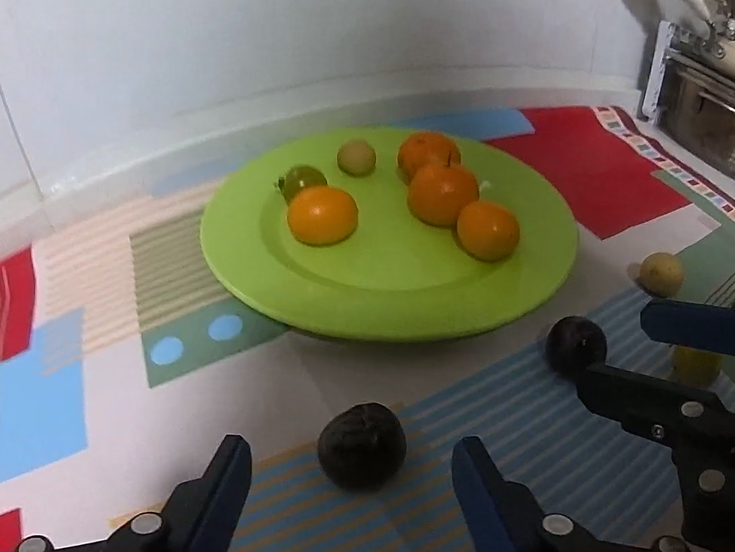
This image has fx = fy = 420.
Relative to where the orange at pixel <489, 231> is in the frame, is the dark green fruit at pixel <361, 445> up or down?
down
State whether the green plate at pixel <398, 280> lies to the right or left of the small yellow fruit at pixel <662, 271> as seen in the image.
left
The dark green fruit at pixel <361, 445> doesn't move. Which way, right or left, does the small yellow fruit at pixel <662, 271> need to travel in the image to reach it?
left
